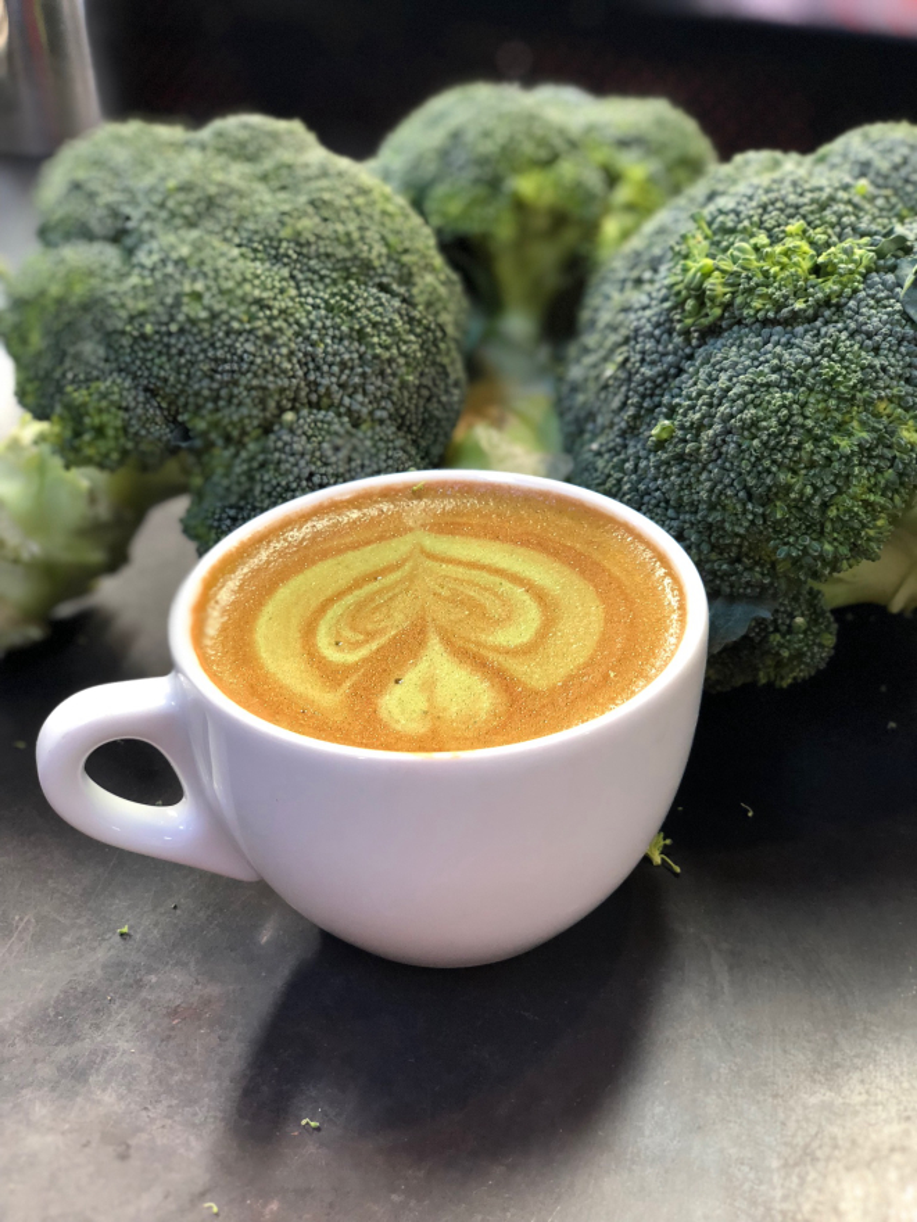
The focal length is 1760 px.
The white cup at x=393, y=805 is approximately 10.9 centimetres in width.
Along its longest axis, the coffee crema measures 9.3 centimetres.
Looking through the camera, the coffee crema is about 33.3 centimetres away.
